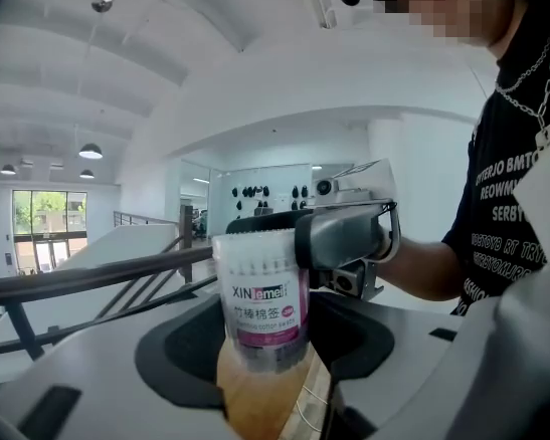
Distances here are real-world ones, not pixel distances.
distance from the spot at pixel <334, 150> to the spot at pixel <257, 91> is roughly 7 feet
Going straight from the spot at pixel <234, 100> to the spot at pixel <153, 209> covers 9 feet.
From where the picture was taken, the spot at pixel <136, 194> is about 11 feet away.
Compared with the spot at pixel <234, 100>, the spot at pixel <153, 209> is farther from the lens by 4 feet.
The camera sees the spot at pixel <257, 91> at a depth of 5 feet.
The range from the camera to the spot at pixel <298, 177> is 11 feet.
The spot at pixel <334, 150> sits 10 feet from the camera.
